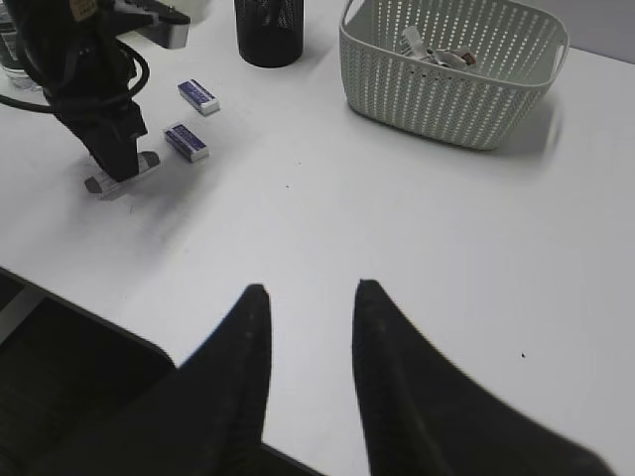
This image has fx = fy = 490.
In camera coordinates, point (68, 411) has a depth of 100 centimeters.
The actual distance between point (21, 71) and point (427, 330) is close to 47 centimeters.
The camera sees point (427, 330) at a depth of 36 centimeters.
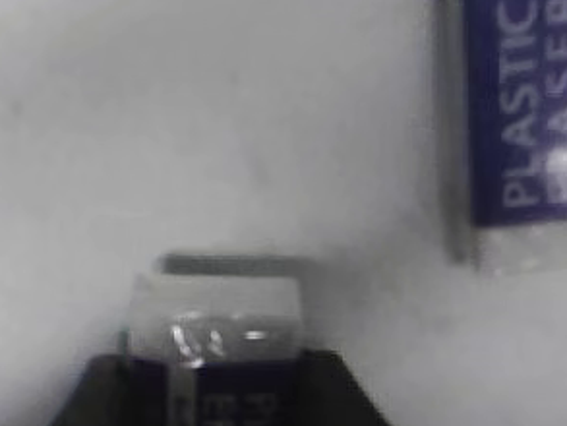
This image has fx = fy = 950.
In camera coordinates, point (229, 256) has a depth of 12 centimeters.
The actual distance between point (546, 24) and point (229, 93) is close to 4 centimeters.
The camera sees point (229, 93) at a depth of 11 centimeters.
